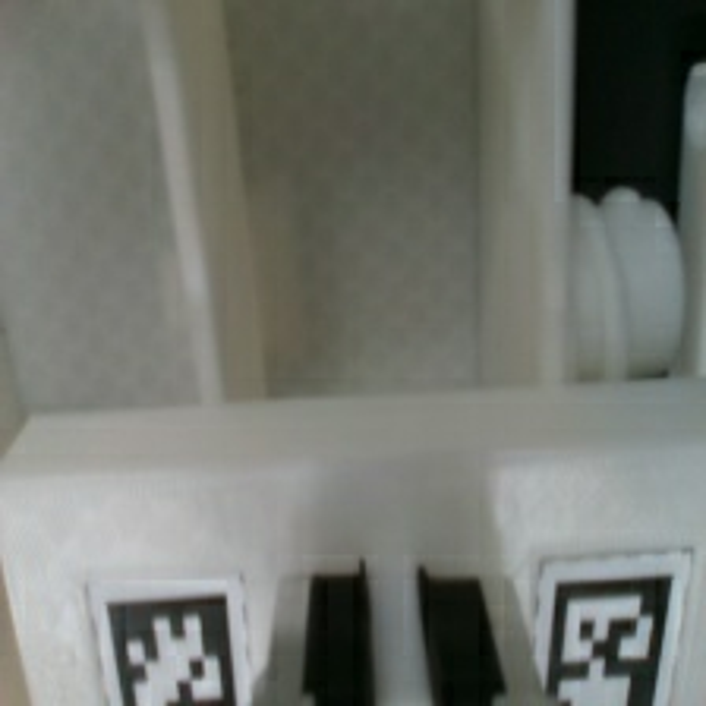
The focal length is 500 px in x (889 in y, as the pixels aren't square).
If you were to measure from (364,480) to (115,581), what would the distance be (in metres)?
0.04

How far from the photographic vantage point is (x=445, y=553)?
72 mm

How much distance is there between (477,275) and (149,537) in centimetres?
8.9

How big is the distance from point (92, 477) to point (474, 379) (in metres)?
0.10

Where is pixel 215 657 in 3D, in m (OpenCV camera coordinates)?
(-0.021, 0.026, 0.075)

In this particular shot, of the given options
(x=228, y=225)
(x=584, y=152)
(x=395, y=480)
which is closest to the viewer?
(x=395, y=480)

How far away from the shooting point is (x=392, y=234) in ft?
0.41

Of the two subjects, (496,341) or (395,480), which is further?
(496,341)

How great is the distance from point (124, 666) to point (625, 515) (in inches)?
2.93

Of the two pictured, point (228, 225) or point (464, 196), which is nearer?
point (228, 225)

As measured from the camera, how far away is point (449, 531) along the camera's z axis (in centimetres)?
7.1

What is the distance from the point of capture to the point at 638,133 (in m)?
0.12

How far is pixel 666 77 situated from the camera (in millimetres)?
121

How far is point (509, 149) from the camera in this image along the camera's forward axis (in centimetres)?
10.3

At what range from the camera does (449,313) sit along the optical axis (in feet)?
0.43

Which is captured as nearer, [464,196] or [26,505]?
[26,505]

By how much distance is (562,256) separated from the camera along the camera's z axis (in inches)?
3.27

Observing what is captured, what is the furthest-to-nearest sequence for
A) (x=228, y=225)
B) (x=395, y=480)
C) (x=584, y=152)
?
1. (x=584, y=152)
2. (x=228, y=225)
3. (x=395, y=480)

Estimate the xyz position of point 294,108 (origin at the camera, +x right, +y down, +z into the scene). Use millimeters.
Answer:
(-15, -32, 118)

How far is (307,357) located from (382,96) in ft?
0.14

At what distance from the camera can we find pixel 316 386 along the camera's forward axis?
135 mm

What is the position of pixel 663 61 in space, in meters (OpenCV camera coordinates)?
(0.074, -0.039, 0.120)

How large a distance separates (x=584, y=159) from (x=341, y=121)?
6.1 cm
